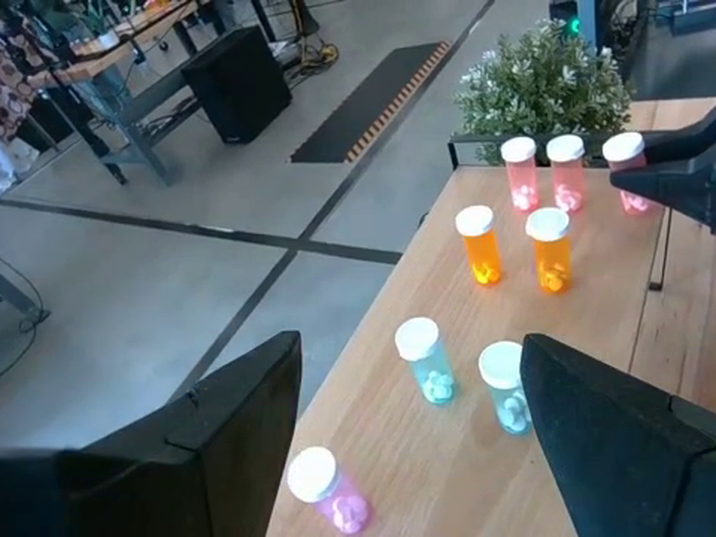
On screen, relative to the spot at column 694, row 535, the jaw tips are higher.
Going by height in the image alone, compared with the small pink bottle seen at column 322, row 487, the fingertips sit higher.
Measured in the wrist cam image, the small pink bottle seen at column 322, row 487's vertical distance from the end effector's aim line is 12.7 centimetres down.
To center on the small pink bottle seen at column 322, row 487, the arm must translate left.
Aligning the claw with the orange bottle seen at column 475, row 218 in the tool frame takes 5.9 centimetres to the right and 2.6 centimetres down.
